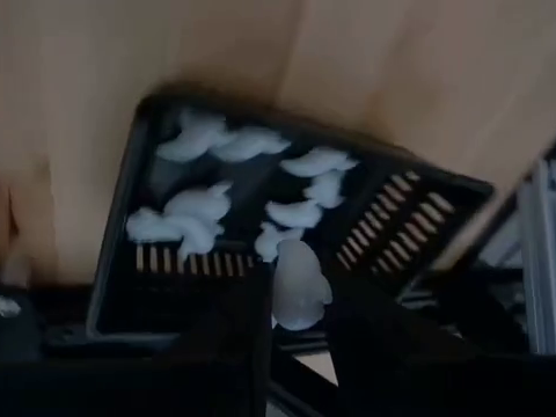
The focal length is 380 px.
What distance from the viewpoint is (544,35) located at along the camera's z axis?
0.188 metres

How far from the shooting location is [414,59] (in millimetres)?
174

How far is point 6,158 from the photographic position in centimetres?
14.5

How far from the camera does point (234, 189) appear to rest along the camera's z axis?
0.596ft

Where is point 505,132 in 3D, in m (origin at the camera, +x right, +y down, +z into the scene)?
(0.135, -0.045, 0.226)

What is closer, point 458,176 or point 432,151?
point 458,176

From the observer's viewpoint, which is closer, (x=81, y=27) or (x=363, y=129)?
(x=81, y=27)

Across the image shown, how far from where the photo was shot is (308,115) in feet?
0.579

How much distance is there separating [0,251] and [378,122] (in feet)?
0.638

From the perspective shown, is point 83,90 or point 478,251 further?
point 478,251

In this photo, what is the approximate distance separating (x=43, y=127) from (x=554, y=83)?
0.257 meters

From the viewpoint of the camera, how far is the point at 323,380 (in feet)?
0.655

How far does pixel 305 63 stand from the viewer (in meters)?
0.159

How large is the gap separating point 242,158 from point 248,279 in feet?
0.295

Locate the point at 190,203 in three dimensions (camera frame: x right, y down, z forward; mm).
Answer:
(-40, -2, 171)

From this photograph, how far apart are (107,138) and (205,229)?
6.0 centimetres

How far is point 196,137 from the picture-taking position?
152 mm
